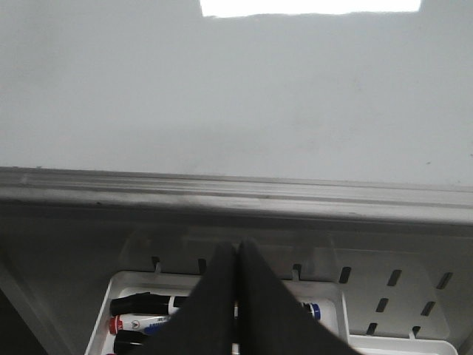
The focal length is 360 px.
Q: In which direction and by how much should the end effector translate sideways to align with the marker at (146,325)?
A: Left: 2.9 inches
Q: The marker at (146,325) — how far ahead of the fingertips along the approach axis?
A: 5.3 inches
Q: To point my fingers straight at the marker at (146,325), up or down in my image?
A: Down
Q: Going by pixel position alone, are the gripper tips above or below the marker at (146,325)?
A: Above
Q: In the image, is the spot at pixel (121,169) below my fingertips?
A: No
